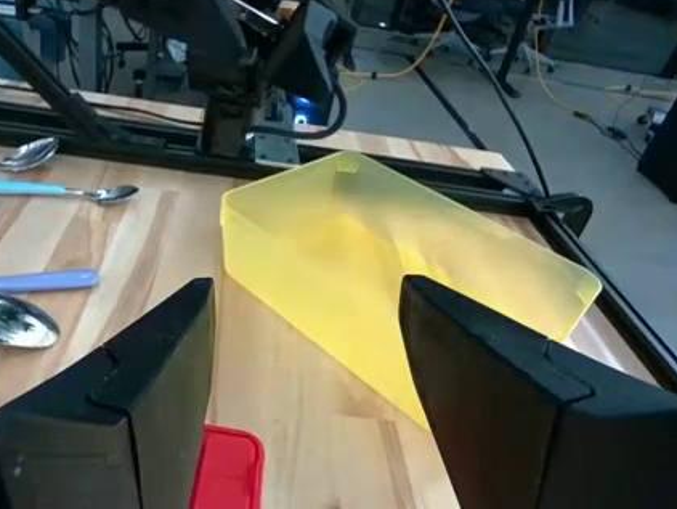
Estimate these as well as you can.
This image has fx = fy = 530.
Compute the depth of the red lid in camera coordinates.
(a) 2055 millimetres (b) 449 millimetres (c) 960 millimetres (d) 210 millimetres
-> (d)
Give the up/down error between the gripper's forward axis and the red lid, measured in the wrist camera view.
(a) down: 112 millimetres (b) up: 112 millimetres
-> (a)
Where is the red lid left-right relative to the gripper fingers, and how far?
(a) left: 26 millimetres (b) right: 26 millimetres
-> (a)
